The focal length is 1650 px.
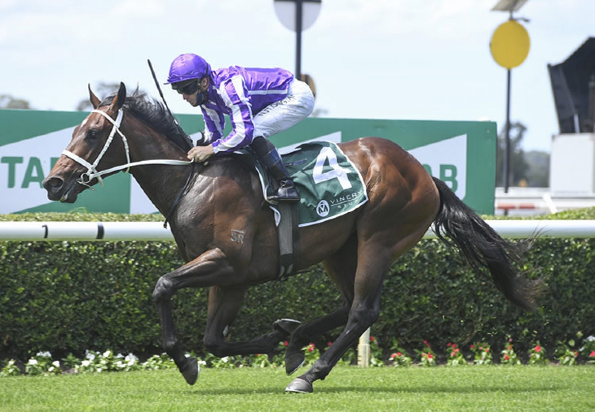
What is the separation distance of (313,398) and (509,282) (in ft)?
7.18

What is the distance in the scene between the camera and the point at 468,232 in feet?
34.4

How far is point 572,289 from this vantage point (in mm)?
12398

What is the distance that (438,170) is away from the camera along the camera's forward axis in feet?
53.1

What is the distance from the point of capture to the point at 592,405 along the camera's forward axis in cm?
865

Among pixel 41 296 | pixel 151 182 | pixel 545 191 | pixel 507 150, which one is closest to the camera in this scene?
pixel 151 182

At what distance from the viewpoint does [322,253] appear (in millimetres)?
9609

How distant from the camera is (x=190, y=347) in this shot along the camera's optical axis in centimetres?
1189

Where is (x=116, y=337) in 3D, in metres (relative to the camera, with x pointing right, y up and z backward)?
(-1.26, -0.91, -11.47)

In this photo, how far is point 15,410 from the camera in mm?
8187

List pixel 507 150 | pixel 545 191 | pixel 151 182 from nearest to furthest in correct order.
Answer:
pixel 151 182 < pixel 507 150 < pixel 545 191

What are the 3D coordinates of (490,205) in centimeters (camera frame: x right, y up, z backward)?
(190, 0, -1627)

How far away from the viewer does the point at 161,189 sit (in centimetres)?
927

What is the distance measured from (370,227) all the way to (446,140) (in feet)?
21.5

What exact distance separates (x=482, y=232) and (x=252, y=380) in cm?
176

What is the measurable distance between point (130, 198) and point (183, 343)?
3.42 meters

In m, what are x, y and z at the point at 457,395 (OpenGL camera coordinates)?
(0.90, -1.07, -9.31)

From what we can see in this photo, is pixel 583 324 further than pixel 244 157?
Yes

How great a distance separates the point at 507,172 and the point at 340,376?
1870cm

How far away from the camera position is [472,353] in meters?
12.5

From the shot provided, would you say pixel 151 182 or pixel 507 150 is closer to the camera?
pixel 151 182

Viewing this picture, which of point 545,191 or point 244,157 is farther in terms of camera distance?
point 545,191

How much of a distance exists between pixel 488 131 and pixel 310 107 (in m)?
6.64
